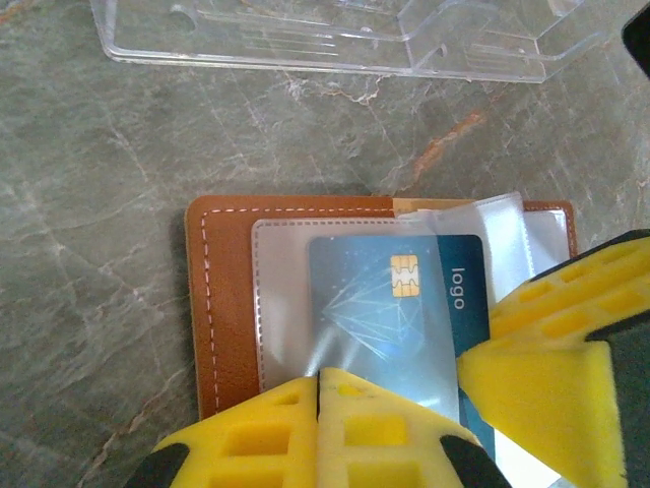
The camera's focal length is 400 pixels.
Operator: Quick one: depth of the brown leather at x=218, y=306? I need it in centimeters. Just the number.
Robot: 8.7
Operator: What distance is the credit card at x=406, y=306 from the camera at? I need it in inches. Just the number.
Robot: 4.2
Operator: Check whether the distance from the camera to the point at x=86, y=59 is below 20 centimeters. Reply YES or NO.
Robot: YES
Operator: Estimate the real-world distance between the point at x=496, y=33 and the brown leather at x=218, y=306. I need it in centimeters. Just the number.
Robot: 17.4
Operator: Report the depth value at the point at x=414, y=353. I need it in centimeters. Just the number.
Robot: 10.6
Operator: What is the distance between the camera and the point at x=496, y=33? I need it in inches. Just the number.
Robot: 7.0
